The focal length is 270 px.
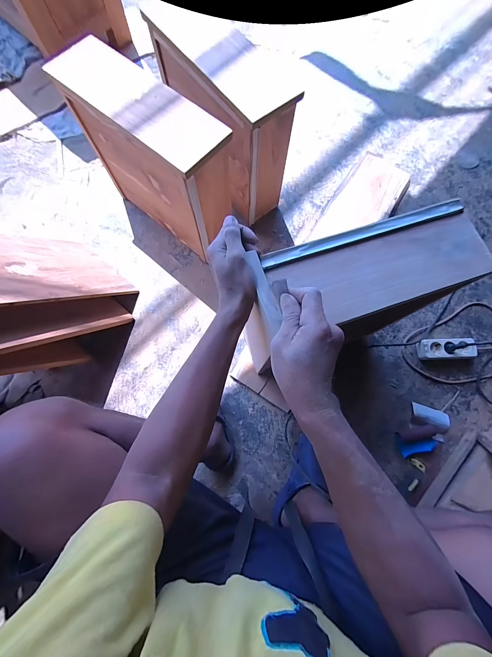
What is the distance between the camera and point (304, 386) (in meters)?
0.280

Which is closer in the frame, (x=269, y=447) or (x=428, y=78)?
(x=269, y=447)

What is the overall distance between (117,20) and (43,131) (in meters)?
0.559

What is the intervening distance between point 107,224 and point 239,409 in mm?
726

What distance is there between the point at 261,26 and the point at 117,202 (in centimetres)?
115.0

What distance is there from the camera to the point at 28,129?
105.3 centimetres

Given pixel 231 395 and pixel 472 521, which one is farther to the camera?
pixel 231 395

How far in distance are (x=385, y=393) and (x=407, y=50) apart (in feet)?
4.594

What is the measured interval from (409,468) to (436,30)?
170.3 cm

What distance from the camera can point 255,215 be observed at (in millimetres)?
846

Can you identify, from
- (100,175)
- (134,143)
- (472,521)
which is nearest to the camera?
(472,521)

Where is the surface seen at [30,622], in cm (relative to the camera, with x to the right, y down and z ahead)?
(-14.1, 19.1, 17.4)

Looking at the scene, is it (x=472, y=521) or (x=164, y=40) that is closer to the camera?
(x=472, y=521)

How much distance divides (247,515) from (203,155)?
0.666 m

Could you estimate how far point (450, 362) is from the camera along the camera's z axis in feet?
2.500

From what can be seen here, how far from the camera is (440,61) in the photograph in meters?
1.072

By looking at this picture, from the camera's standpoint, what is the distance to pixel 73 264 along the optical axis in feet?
2.357

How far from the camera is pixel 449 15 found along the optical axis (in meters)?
1.129

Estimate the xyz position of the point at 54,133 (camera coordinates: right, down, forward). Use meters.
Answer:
(-0.772, -0.786, 1.074)

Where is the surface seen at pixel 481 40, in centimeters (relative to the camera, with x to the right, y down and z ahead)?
(96.9, -118.5, 109.7)

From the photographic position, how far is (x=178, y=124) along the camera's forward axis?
52.4 cm

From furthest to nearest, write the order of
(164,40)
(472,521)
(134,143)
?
(164,40) > (134,143) > (472,521)

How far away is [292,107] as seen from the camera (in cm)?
58.8
